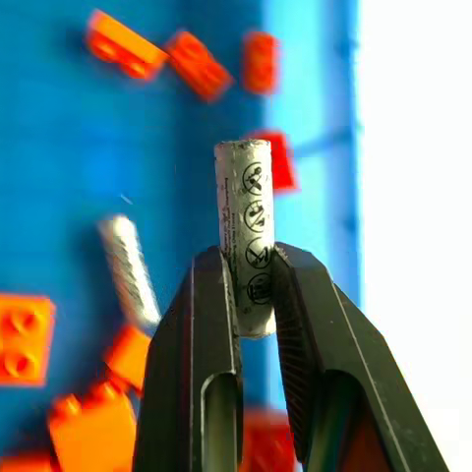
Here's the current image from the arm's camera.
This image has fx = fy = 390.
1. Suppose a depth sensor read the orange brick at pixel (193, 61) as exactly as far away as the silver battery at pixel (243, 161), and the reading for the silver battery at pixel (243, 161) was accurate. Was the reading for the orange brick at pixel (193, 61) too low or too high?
too low
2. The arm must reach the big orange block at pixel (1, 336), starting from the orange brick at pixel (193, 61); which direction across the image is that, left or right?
left
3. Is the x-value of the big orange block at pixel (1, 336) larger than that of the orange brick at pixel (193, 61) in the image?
no
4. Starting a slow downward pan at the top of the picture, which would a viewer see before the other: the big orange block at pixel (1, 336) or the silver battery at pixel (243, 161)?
the silver battery
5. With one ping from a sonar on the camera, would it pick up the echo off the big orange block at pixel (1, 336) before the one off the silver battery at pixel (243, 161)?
no
